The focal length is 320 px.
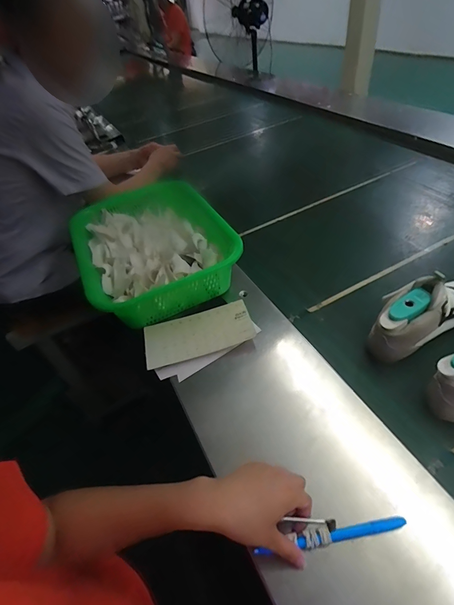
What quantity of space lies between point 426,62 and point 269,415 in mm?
2064

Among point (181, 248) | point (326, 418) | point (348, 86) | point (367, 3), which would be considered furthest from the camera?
point (348, 86)

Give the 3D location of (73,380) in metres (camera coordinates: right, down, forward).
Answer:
(-0.689, 0.347, 1.453)

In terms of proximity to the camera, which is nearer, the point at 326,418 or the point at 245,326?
the point at 326,418

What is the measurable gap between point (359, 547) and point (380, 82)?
1996mm

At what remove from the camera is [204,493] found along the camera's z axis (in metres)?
0.340

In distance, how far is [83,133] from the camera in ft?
3.705

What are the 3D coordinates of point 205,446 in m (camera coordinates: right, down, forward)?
(-0.031, 0.205, 0.463)

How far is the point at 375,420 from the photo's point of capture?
0.454 meters

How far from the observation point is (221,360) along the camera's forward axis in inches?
21.87

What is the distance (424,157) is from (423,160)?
0.026 m

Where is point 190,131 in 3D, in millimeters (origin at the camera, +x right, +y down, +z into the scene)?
(-171, -805, 1530)

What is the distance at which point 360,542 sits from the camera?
1.203 feet

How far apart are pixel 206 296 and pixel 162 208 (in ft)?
1.182

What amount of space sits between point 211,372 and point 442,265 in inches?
20.80

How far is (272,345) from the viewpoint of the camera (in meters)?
0.556

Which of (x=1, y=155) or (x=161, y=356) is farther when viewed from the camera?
(x=1, y=155)

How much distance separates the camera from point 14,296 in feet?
2.908

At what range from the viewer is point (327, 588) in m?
0.343

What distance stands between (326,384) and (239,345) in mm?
155

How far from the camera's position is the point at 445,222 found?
767 mm

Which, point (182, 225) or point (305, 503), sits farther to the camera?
point (182, 225)

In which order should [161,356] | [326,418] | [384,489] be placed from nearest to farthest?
1. [384,489]
2. [326,418]
3. [161,356]
